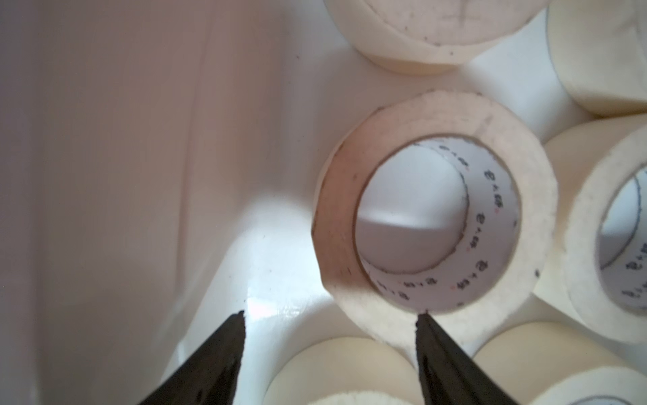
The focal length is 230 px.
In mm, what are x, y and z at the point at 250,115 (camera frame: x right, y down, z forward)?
(-42, -41, 124)

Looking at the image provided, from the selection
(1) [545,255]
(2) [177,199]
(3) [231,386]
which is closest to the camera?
(3) [231,386]

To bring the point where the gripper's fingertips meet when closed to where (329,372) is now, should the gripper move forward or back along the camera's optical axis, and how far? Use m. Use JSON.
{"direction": "forward", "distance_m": 0.031}

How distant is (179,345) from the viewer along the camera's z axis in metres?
0.14

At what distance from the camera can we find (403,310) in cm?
10.9

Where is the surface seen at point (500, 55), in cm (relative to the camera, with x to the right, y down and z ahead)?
(10.0, -7.5, 13.0)

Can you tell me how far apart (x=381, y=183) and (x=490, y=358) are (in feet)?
0.44

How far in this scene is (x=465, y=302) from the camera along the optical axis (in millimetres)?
112

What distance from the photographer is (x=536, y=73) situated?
13.3 centimetres

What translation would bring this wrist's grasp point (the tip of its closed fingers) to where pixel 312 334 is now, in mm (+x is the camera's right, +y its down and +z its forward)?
(-10, 33, 52)

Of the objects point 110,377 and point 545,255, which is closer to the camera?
point 545,255

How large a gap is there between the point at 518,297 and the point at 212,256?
0.538 ft

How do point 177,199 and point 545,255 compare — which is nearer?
point 545,255

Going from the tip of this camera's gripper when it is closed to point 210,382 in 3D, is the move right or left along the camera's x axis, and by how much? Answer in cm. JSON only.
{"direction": "left", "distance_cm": 3.8}

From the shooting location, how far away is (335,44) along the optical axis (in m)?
0.12

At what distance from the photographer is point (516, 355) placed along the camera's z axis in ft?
0.47

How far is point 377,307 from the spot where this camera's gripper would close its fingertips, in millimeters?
26

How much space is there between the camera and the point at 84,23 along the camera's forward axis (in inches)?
4.44

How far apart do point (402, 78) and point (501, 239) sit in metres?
0.10

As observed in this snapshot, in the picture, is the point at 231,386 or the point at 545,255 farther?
the point at 545,255

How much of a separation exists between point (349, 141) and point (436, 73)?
73 millimetres

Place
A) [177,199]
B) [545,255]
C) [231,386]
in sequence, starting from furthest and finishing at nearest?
[177,199]
[545,255]
[231,386]

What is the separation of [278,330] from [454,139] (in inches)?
5.62

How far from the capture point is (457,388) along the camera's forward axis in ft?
0.21

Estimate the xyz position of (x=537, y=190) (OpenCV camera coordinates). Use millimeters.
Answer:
(97, -2, 104)

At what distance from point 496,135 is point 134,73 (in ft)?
0.58

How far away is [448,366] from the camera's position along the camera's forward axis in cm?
6.8
